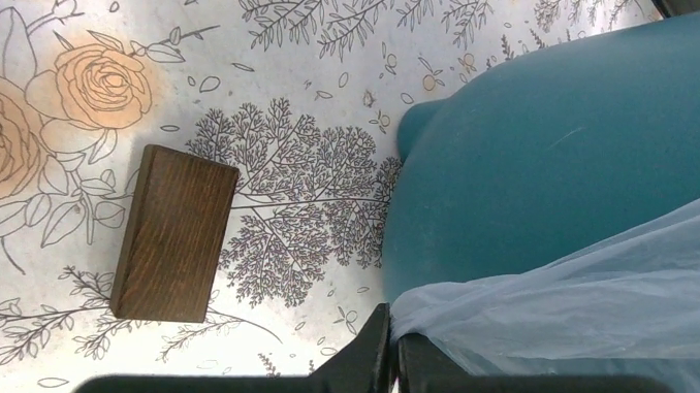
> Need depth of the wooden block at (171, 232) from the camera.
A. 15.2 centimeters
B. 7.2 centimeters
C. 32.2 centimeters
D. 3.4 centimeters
A.
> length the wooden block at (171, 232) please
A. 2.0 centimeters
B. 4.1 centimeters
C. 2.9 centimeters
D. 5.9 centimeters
D.
